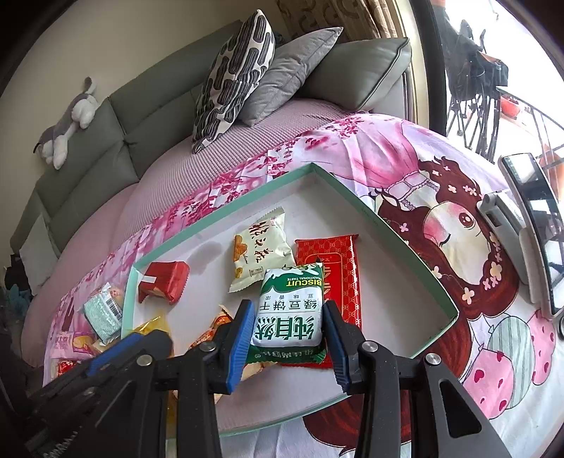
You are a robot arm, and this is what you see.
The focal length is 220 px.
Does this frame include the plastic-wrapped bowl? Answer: no
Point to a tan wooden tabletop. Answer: not in the image
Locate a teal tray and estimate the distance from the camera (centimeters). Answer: (398, 243), 15.2 cm
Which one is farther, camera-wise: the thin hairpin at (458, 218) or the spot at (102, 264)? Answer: thin hairpin not visible
